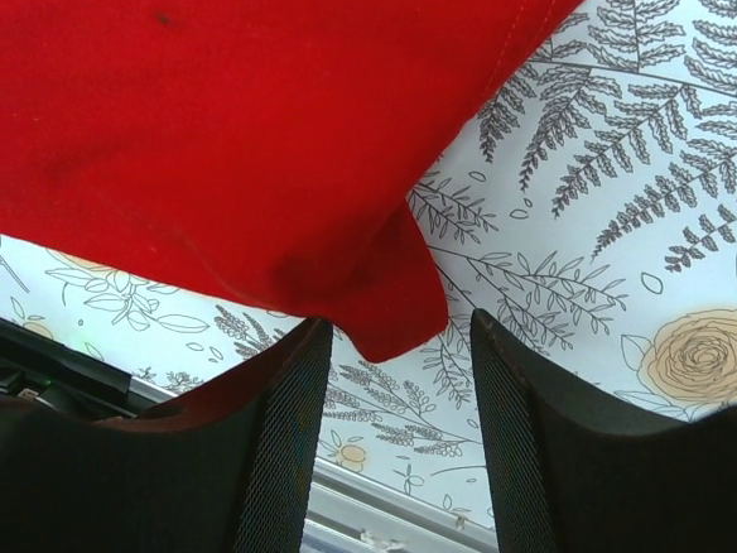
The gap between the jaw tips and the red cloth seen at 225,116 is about 76 mm.
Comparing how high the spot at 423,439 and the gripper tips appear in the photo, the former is lower.
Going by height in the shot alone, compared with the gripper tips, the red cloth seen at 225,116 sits higher.
